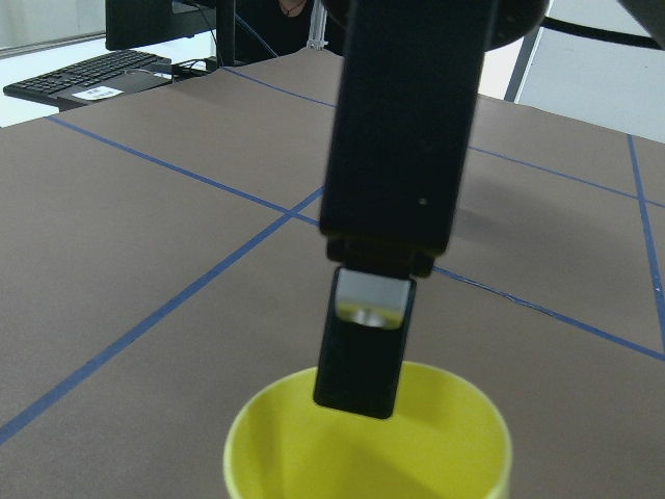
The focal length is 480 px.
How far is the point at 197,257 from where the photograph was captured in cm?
45.7

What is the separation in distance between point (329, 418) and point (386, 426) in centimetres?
1.9

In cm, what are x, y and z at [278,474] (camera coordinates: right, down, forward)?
(-1.6, 6.8, 14.6)

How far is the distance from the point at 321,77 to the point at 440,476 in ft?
3.322

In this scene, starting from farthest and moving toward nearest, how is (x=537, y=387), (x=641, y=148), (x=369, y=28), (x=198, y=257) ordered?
1. (x=641, y=148)
2. (x=198, y=257)
3. (x=537, y=387)
4. (x=369, y=28)

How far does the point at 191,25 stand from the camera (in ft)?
3.433

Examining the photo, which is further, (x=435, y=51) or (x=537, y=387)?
(x=537, y=387)

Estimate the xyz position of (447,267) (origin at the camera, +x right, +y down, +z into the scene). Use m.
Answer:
(0.121, 0.017, 0.508)

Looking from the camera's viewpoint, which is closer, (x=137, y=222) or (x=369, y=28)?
(x=369, y=28)

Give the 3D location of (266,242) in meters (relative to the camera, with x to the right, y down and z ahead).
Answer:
(-0.068, -0.009, 0.495)

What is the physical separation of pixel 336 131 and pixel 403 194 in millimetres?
25

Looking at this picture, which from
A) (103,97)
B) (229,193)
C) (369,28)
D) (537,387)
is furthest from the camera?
(103,97)

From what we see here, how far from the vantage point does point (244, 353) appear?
366 millimetres

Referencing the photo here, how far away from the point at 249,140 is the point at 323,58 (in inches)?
23.47

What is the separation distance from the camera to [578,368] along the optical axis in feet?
1.343

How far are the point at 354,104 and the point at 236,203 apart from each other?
44.1cm

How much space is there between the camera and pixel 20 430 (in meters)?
0.288

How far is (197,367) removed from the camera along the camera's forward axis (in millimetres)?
348

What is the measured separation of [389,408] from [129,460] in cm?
21.0

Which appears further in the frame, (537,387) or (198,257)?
(198,257)

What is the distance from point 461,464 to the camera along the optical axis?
5.94 inches

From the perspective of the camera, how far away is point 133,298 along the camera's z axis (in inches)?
15.65

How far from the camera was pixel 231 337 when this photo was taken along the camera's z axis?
37.8 centimetres
